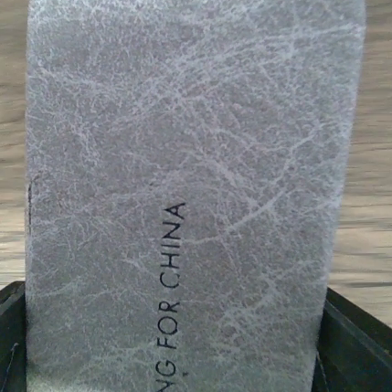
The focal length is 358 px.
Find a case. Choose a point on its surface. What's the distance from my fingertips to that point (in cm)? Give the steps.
Where the fingertips would meet: at (163, 301), depth ~ 9.5 cm
Case: at (196, 163), depth ~ 7.3 cm
Forward = object depth - fingertip depth = 7.3 - 9.5 = -2.2 cm
Right of the fingertips ~ 0.6 cm
Down from the fingertips ~ -3.6 cm
Distance = sqrt(forward**2 + right**2 + down**2) = sqrt((-2.2)**2 + 0.6**2 + (-3.6)**2) = 4.3 cm
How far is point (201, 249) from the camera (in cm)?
7.5
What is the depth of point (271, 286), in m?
0.075
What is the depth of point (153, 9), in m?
0.069
